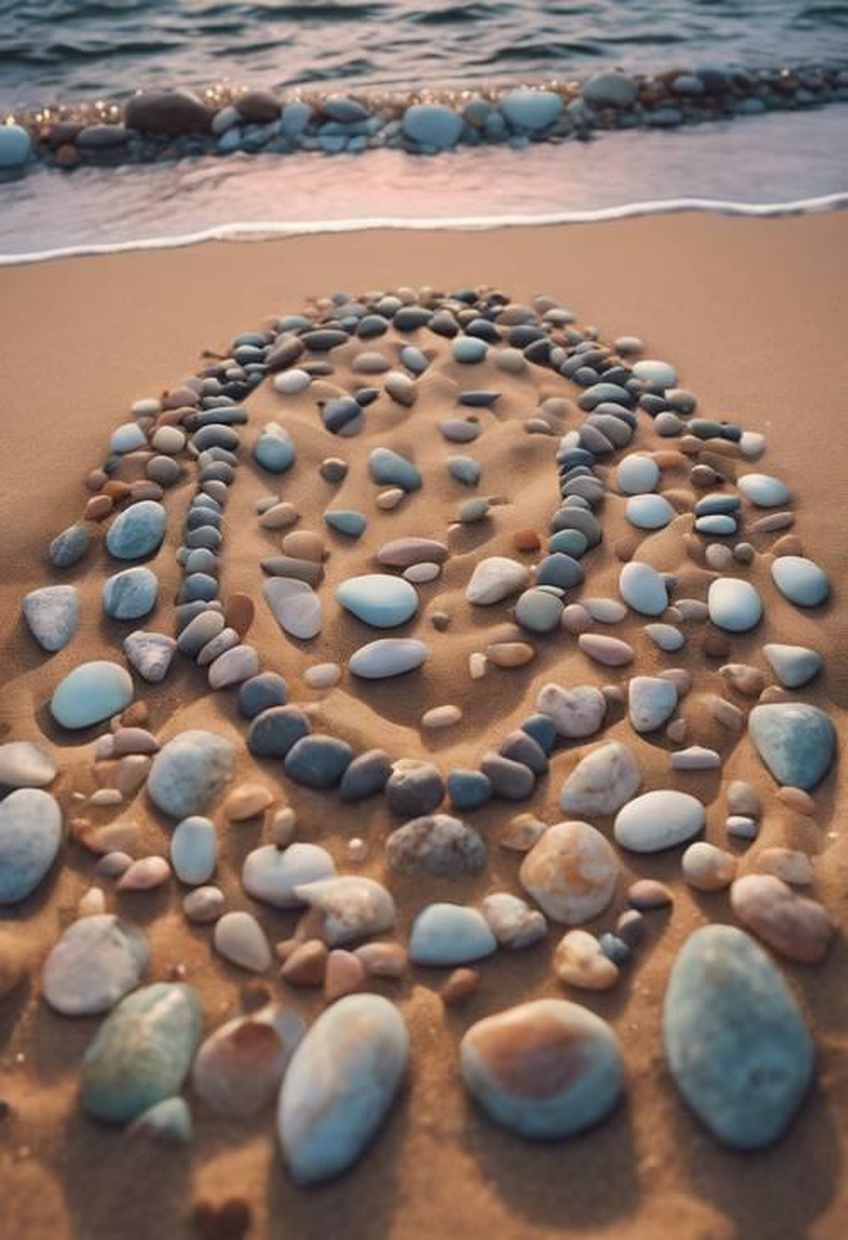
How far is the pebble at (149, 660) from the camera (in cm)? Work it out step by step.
Edges: (122, 648), (176, 648)
Real size: about 3.1 cm
Size in pixels = 176 - 122 = 54 px
Focal length: about 930 px
Depth = focal length * real size / size in pixels = 930 * 3.1 / 54 = 53.4 cm
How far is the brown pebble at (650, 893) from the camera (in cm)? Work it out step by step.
Edges: (627, 895), (672, 895)
Real size: about 2.1 cm
Size in pixels = 672 - 627 = 45 px
Depth = focal length * real size / size in pixels = 930 * 2.1 / 45 = 43.4 cm
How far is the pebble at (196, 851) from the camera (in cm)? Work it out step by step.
Edges: (193, 816), (193, 888)
Real size: about 3.4 cm
Size in pixels = 888 - 816 = 72 px
Depth = focal length * real size / size in pixels = 930 * 3.4 / 72 = 43.9 cm
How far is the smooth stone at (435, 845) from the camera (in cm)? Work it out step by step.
Edges: (385, 845), (485, 846)
Real size: about 4.8 cm
Size in pixels = sqrt((485 - 385)^2 + (846 - 845)^2) = 100 px
Depth = focal length * real size / size in pixels = 930 * 4.8 / 100 = 44.6 cm
